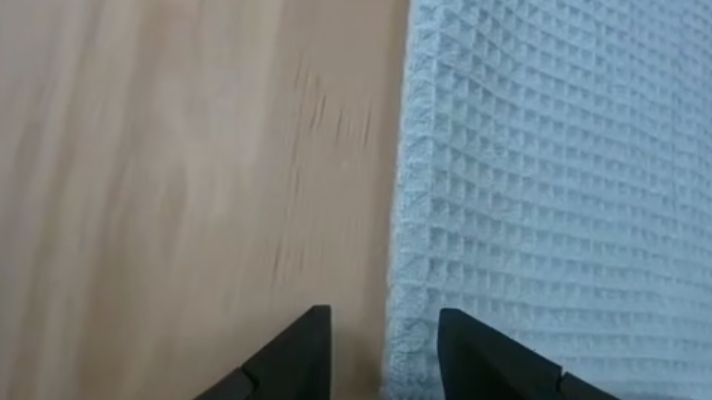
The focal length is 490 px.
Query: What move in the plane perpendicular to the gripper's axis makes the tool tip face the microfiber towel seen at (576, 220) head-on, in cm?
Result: 6.6 cm to the right and 1.1 cm up
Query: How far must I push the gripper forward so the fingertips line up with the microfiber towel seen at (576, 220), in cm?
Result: 5.7 cm
